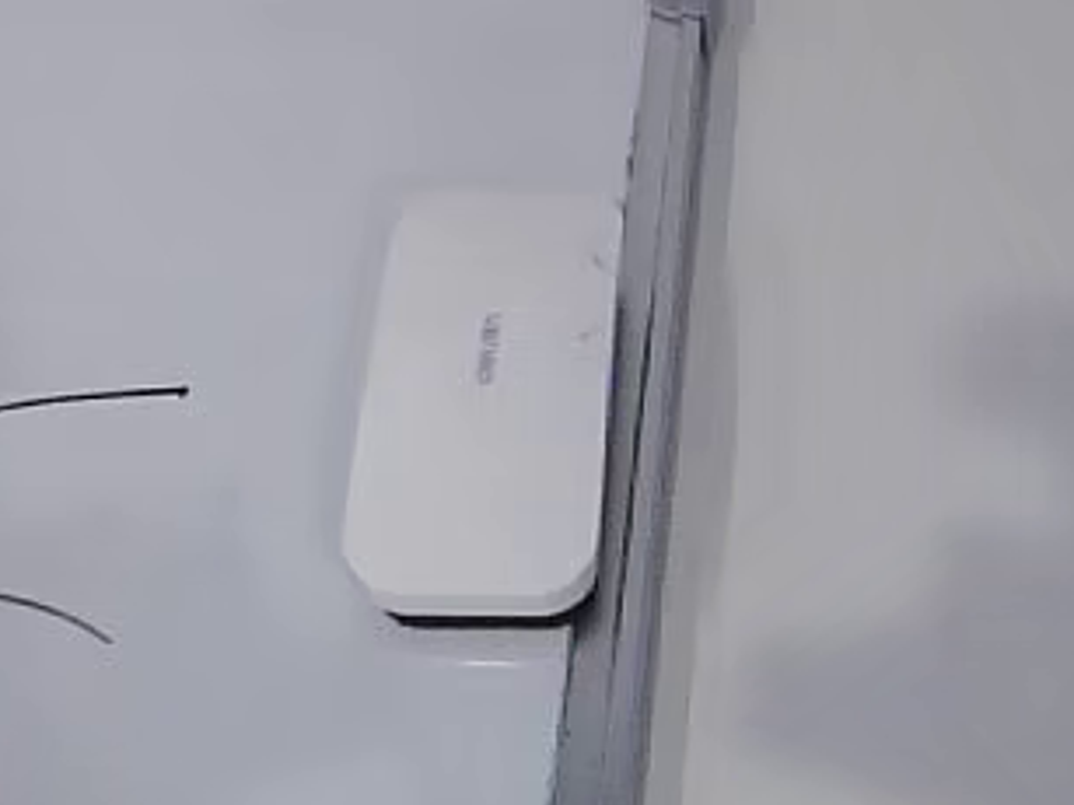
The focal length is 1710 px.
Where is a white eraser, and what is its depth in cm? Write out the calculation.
Pixel: (477, 467)
Edge pixels: (361, 396), (605, 415)
Span in pixels = √((605 - 361)² + (415 - 396)²) = 245 px
Real span ≈ 6.1 cm
Distance = focal length · real span / span in pixels = 1710 · 6.1 / 245 = 42.6 cm
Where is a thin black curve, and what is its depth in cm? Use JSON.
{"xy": [173, 390], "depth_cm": 46.4}
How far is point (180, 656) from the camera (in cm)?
42.2
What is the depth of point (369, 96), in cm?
52.3
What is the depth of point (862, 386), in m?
0.475
